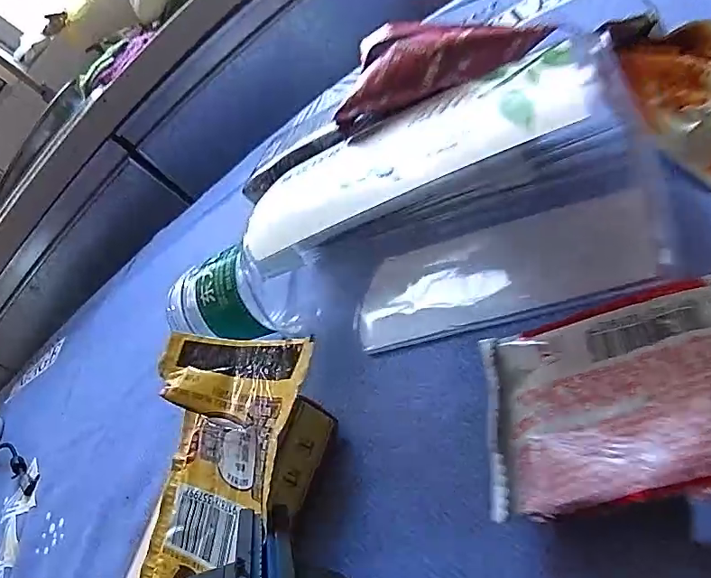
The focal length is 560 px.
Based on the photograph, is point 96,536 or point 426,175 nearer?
point 426,175

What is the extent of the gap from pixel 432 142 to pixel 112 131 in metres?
0.577

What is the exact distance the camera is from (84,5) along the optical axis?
0.938m

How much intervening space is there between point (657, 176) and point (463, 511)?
12.5 centimetres

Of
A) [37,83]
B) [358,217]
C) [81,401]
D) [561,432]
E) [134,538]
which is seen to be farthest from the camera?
[37,83]

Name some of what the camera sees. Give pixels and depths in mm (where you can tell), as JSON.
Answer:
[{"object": "clear plastic bottle", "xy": [433, 199]}, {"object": "dark red wrapper", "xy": [442, 60], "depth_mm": 153}, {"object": "flat yellow box", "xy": [307, 444], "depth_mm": 179}, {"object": "yellow wrapper", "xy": [224, 470], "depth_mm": 137}]

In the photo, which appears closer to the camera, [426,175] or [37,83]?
[426,175]

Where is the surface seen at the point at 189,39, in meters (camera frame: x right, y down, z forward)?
(-0.177, -0.297, 0.583)

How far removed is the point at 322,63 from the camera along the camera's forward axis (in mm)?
646

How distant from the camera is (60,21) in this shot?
0.952 meters

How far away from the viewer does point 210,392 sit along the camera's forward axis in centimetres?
15.2

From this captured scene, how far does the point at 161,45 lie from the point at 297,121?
0.928 ft

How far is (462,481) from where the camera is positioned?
0.151 meters

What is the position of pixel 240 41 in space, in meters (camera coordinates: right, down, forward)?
(-0.122, -0.298, 0.606)

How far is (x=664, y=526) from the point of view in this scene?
108 millimetres

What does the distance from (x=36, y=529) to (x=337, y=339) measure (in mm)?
262

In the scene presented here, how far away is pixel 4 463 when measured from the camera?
0.443 m

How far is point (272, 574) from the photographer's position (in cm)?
9.2
